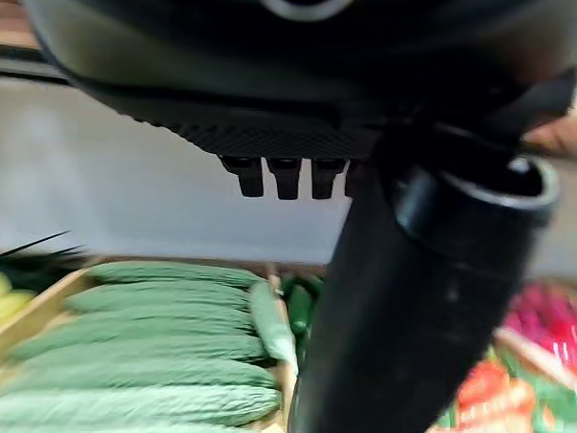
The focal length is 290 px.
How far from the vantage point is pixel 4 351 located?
37.1 cm

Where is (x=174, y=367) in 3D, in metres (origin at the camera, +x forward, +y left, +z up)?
(0.362, 0.141, -0.187)

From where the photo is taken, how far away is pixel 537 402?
1.131ft

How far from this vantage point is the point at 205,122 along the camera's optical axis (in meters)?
0.06

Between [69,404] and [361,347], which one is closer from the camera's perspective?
[361,347]

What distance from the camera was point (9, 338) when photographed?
386mm

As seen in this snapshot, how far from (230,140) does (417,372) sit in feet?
0.23

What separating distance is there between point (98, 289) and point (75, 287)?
35 millimetres

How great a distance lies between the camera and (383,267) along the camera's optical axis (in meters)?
0.06

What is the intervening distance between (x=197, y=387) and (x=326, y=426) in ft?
1.00

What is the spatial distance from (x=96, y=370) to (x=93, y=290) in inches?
8.78

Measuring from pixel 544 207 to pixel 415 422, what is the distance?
0.190 ft

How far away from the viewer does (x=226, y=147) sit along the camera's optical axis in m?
0.09

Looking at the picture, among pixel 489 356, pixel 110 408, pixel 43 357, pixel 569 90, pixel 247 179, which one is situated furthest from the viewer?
pixel 489 356

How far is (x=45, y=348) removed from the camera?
0.39 m

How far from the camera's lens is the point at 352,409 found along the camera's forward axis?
0.243 ft

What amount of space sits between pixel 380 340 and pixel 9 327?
52.1cm

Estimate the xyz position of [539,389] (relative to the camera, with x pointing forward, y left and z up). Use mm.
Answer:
(369, -348, -240)

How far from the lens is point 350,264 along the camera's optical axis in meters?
0.06

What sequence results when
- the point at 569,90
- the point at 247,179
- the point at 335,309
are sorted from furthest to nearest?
the point at 247,179 → the point at 335,309 → the point at 569,90

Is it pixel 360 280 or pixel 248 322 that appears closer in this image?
pixel 360 280

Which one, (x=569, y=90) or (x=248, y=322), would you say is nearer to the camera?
(x=569, y=90)

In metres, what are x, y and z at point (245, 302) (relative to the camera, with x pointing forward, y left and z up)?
(0.559, 0.083, -0.167)
